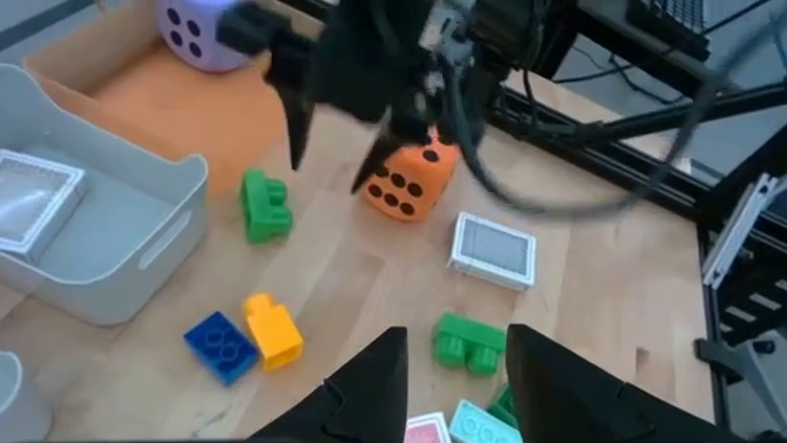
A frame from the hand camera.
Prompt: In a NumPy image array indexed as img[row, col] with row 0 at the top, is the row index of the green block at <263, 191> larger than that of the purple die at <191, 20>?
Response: yes

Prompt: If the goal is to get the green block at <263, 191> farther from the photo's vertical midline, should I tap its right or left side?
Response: right

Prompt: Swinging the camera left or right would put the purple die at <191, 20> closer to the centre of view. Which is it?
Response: left

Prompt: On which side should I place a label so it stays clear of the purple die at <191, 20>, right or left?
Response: right

